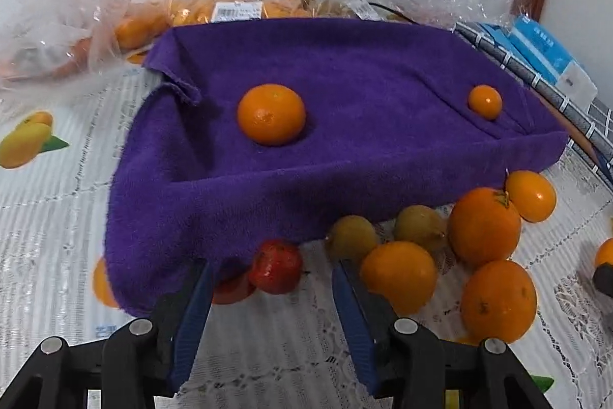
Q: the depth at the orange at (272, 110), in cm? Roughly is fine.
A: 17 cm
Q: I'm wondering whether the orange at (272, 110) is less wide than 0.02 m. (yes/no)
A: No
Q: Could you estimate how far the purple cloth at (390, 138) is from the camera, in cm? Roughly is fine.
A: 20 cm
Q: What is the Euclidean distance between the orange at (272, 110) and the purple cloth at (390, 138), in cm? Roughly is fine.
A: 9 cm
